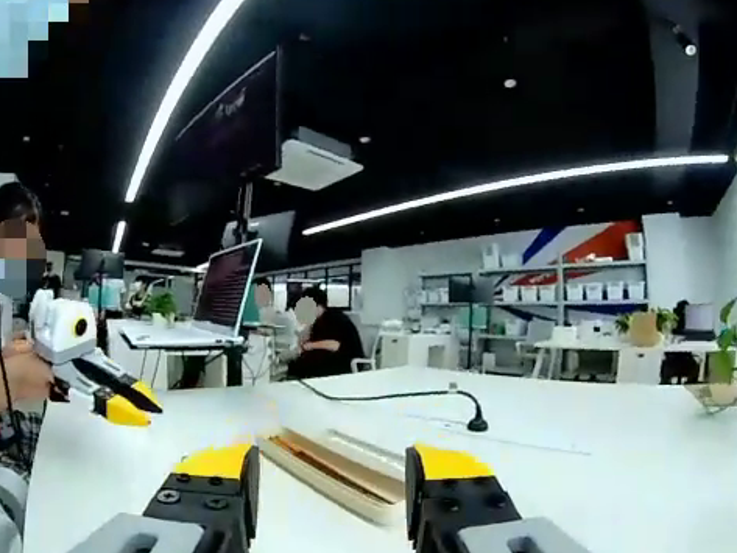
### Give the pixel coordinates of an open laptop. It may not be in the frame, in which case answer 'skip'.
(223, 287)

